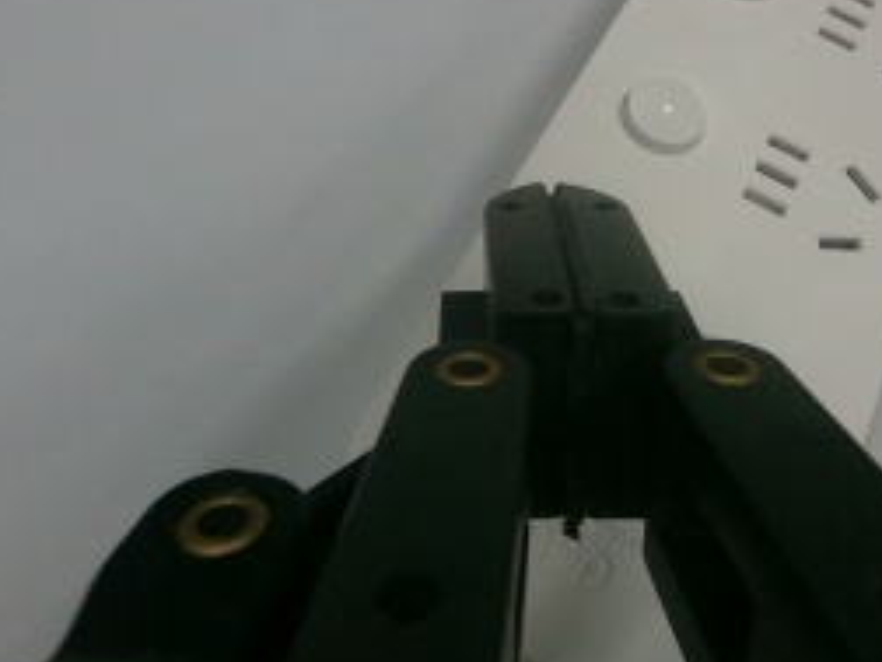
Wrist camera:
Would the round button have to shift to the right or to the left to be centred horizontally in the shot? left
Hey, the place where the strip near (785, 127) is: how would the round button near (663, 113) have to move to get there, in the camera's left/right, up/down and forward/back? right: 2.3 cm, down: 0.2 cm, forward: 0.4 cm
Looking at this image, is the round button narrow enough for a gripper whose fingers open to 3 cm? yes
